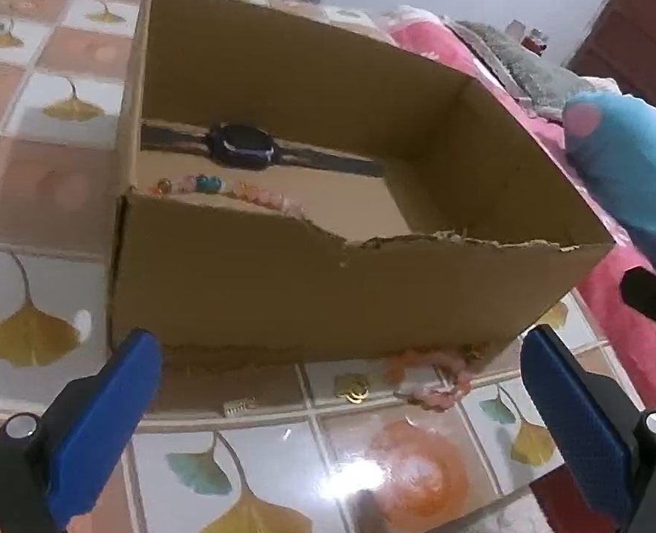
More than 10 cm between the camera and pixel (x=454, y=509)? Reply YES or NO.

YES

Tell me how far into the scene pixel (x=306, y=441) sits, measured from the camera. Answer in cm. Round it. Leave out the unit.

22

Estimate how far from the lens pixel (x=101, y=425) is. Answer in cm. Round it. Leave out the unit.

8

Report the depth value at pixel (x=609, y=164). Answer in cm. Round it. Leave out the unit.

55

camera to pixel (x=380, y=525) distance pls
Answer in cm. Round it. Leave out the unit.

20

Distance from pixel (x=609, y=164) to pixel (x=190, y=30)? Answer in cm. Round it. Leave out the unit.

57

